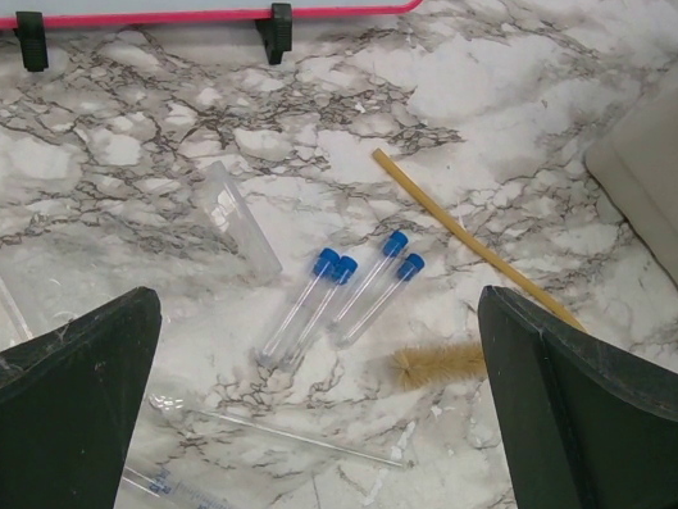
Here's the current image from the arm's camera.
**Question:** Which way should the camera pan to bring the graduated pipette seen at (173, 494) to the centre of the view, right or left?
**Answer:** left

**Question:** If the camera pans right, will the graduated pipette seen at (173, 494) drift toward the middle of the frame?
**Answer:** no

